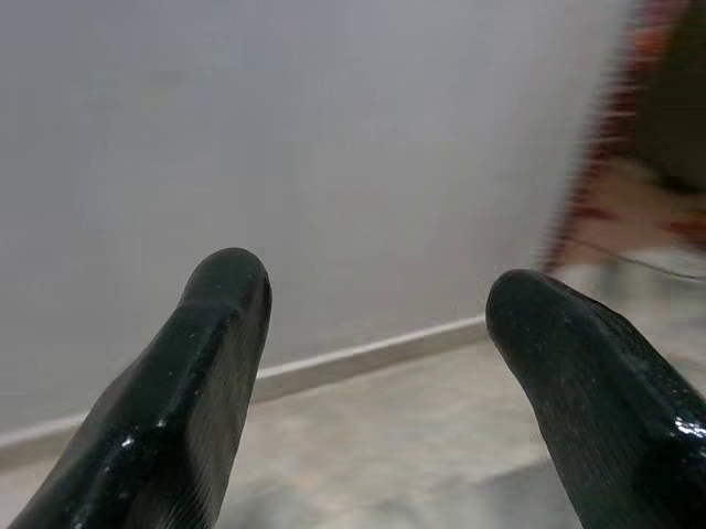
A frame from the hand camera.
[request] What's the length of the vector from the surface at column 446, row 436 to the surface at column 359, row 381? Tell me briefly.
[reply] Close to 20.9 centimetres.
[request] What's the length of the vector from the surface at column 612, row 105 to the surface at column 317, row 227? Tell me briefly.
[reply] Close to 59.3 centimetres.
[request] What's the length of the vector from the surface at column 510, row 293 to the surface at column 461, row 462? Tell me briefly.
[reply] Close to 85.9 centimetres.
